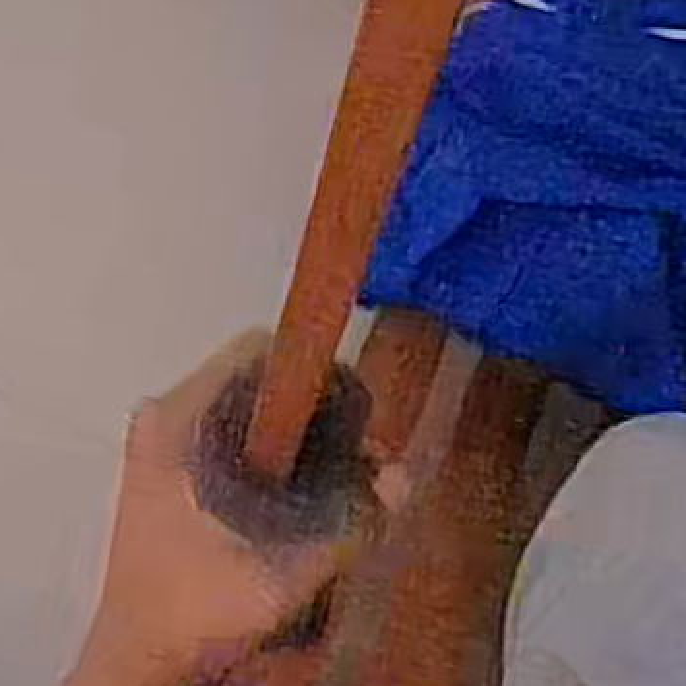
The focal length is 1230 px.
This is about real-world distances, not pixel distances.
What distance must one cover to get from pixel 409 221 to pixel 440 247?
0.89 inches

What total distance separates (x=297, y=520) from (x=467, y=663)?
26.9 centimetres

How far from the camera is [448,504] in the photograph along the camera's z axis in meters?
0.69

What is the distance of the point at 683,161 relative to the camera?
27.67 inches

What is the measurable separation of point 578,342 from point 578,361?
0.01 metres

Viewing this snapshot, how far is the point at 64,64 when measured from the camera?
2.877 ft

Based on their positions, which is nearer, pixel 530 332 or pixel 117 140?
pixel 530 332

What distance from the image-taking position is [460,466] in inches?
27.38

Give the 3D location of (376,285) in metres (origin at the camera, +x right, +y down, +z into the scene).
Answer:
(0.019, -0.034, 0.717)

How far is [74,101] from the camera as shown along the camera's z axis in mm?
892

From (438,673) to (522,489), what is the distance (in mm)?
105

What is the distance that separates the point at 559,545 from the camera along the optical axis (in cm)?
55.7

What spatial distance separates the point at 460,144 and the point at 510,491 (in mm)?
195

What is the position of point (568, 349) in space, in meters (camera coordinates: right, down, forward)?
(0.122, 0.002, 0.698)

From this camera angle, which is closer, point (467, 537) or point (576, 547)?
point (576, 547)

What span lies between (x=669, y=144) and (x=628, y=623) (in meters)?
0.29

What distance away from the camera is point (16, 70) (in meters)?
0.86

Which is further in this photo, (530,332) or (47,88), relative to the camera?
(47,88)

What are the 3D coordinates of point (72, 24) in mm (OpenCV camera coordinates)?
(-197, -232, 867)

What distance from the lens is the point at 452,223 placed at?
70.9cm

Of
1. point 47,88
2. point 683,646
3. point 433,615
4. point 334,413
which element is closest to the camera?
point 334,413

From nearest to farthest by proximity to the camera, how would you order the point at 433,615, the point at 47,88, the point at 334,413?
the point at 334,413
the point at 433,615
the point at 47,88

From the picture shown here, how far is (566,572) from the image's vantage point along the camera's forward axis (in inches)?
21.67
